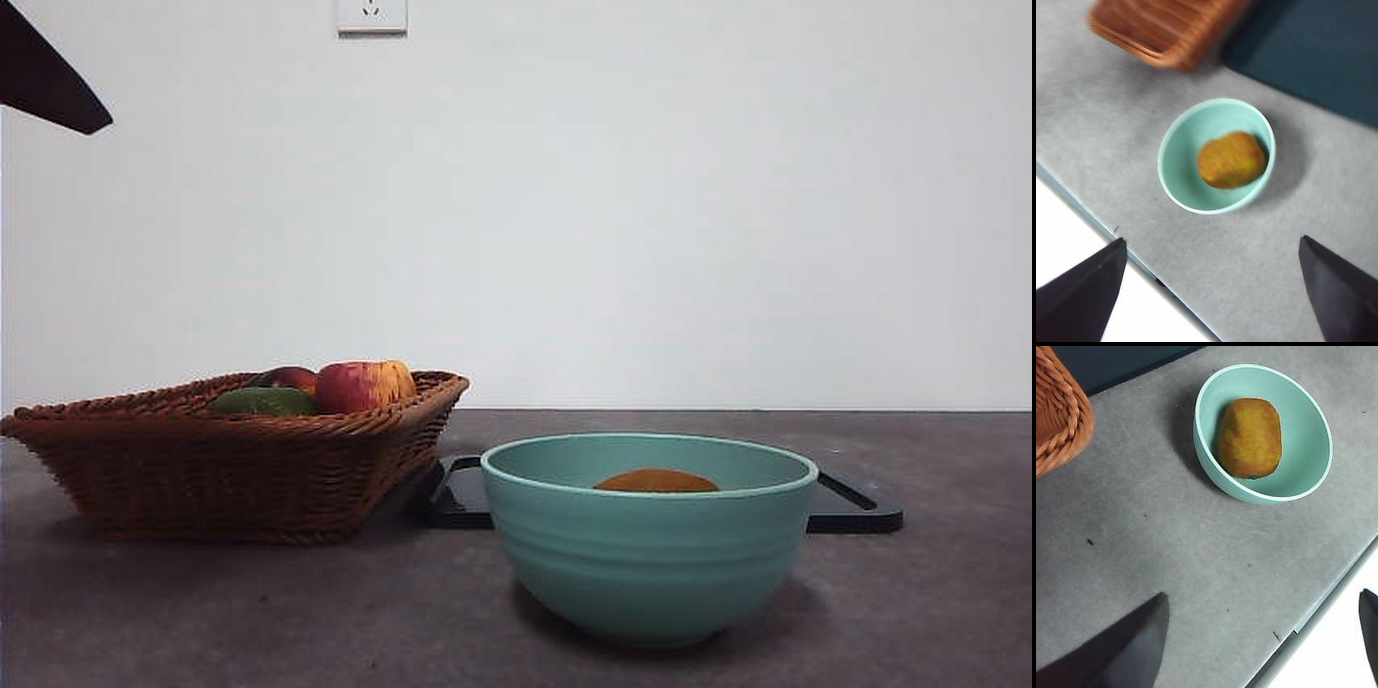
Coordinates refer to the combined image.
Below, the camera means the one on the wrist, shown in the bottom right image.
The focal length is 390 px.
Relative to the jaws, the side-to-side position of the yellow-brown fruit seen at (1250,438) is 0.013 m to the left.
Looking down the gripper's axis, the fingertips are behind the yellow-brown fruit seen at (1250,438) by 0.208 m.
